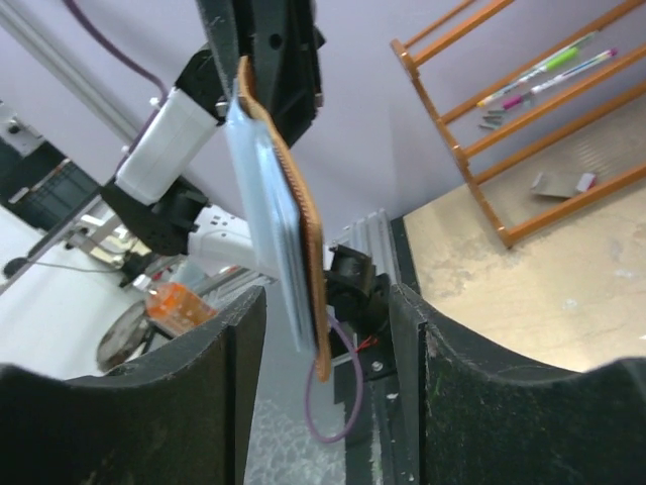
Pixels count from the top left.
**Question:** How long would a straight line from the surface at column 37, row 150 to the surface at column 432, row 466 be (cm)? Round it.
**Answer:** 129

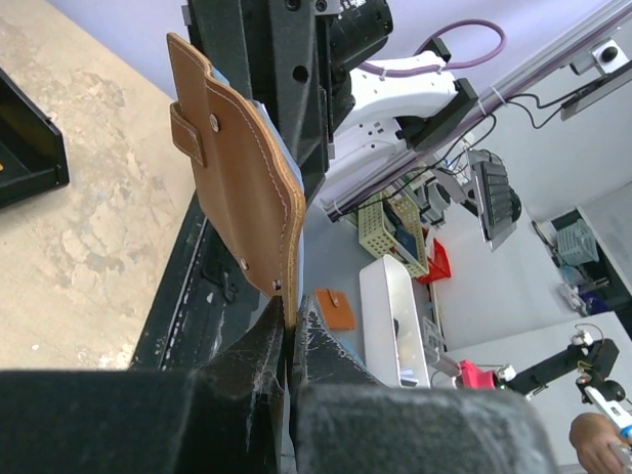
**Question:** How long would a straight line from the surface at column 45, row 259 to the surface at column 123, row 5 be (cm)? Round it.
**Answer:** 50

